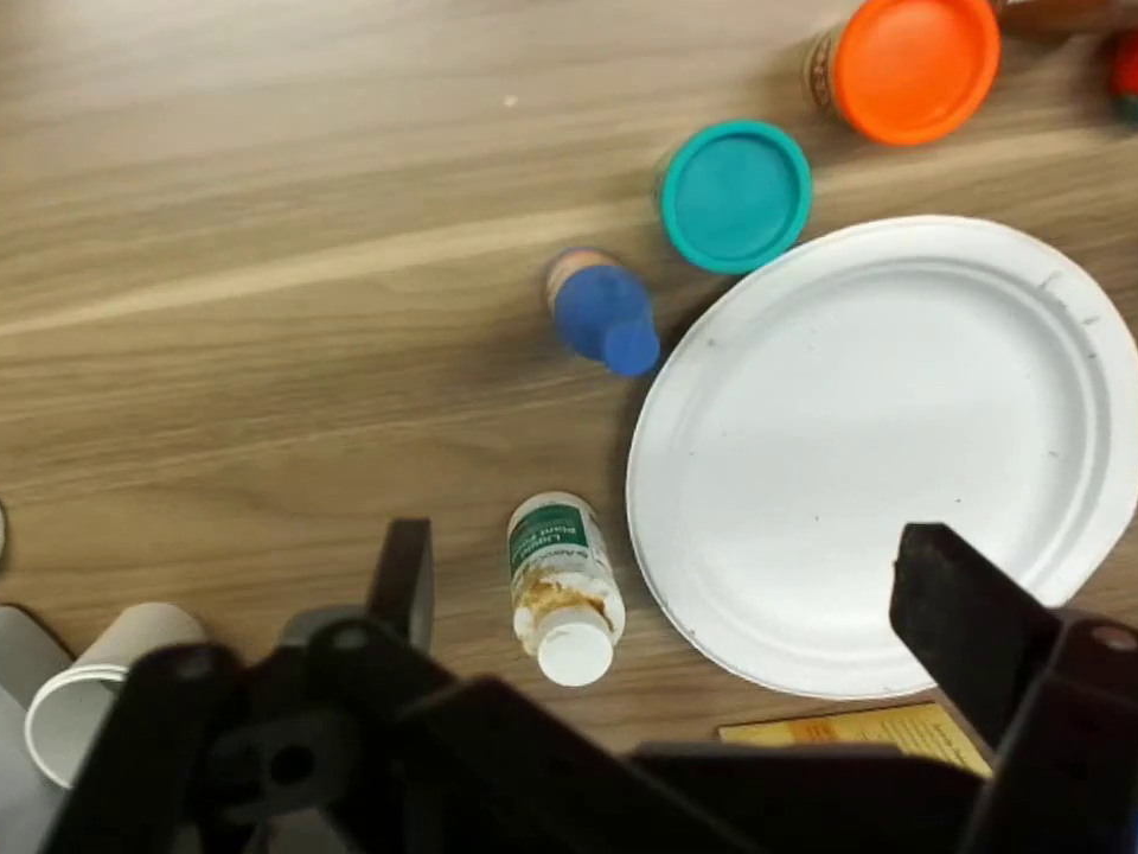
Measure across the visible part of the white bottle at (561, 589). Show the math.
Real span ≈ 3.8 cm
Edges: (512, 605), (612, 574)
Apparent span = √((612 - 512)² + (605 - 574)²) = 105 px
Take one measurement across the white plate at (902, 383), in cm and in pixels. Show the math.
Real span ≈ 21.5 cm
Edges: (656, 595), (1114, 308)
Apparent span = √((1114 - 656)² + (595 - 308)²) = 540 px
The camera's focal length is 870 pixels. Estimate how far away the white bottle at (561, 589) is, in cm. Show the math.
Depth = focal length × real span / apparent span = 870 × 3.8 / 105 = 31.5 cm
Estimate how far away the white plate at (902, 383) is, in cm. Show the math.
Depth = focal length × real span / apparent span = 870 × 21.5 / 540 = 34.6 cm
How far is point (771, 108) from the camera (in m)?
0.33
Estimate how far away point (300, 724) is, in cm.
11.1
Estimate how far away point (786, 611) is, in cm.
40.4
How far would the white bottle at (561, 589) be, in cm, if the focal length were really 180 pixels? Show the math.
Depth = focal length × real span / apparent span = 180 × 3.8 / 105 = 6.5 cm
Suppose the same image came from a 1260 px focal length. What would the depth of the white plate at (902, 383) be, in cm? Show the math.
Depth = focal length × real span / apparent span = 1260 × 21.5 / 540 = 50.2 cm
